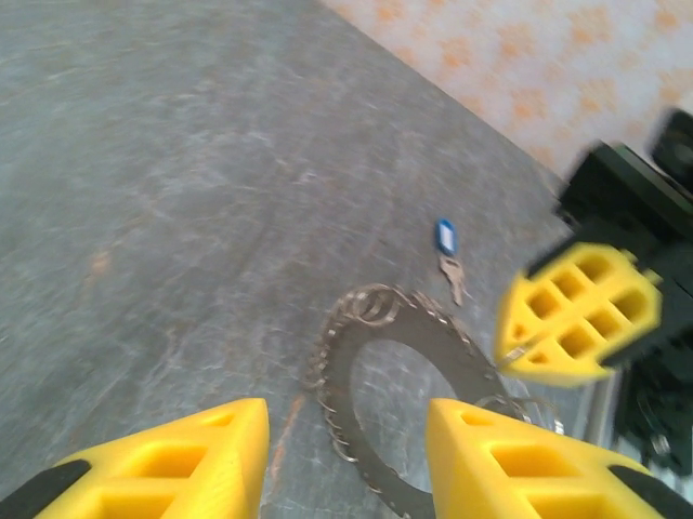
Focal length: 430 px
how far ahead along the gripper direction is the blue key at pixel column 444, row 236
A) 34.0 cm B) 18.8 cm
A
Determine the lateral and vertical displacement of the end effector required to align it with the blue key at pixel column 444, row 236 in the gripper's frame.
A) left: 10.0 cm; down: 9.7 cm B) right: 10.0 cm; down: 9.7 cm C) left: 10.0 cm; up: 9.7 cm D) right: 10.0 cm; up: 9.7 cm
B
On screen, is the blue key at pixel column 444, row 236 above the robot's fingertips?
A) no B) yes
B
